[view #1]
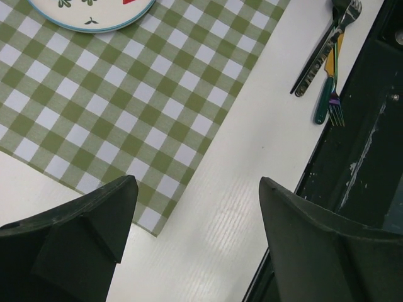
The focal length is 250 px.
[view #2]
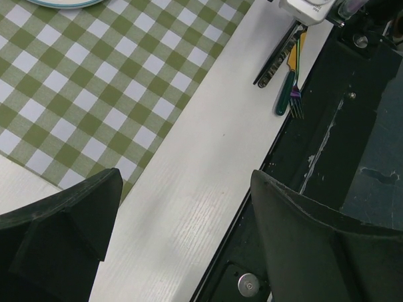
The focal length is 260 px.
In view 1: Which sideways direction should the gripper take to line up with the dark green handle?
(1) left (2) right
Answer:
2
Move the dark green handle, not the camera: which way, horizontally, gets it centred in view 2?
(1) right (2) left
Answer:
2
